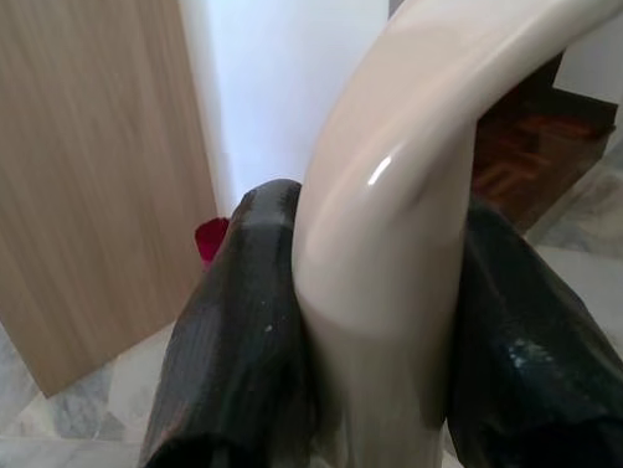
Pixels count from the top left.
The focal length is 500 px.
### Between the spot at [55, 62] and the spot at [103, 330], which is nearer the lens?
A: the spot at [55, 62] B: the spot at [103, 330]
A

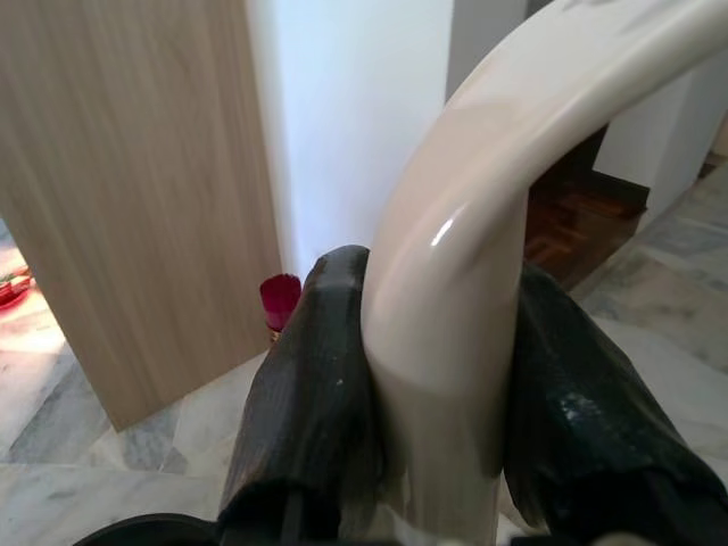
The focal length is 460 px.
### Between the spot at [694, 460] and the spot at [116, 26], which is nearer the lens?
A: the spot at [694, 460] B: the spot at [116, 26]
A

